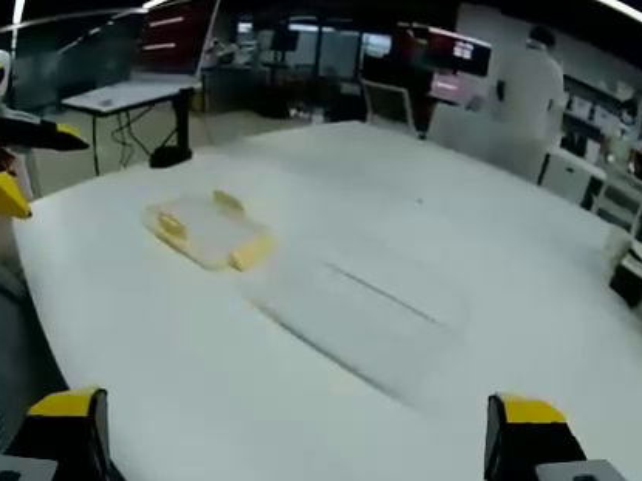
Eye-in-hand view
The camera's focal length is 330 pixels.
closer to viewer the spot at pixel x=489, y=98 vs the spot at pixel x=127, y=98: The spot at pixel x=127, y=98.
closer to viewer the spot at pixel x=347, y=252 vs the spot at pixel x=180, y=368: The spot at pixel x=180, y=368.
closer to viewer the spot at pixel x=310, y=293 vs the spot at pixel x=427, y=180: The spot at pixel x=310, y=293.
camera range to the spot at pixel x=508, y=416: 81 mm.
